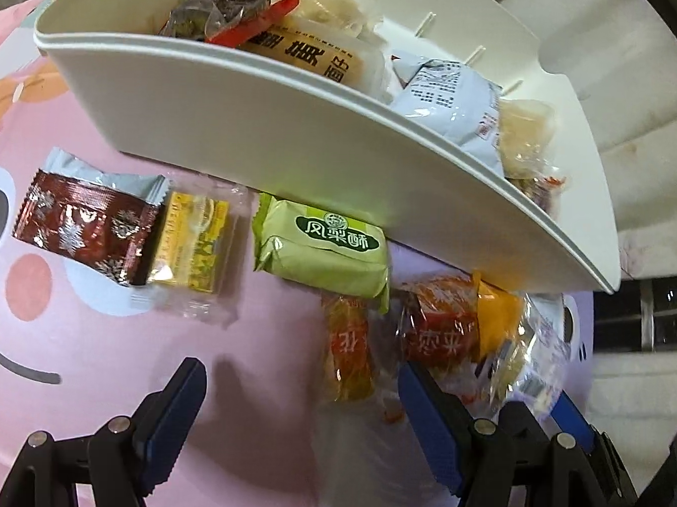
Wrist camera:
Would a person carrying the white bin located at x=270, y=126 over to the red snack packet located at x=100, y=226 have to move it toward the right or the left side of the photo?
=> Left
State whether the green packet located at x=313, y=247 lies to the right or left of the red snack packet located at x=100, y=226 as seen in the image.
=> Right
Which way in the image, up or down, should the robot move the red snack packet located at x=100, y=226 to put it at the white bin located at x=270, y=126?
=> Up
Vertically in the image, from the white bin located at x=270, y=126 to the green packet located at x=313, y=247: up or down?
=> Down
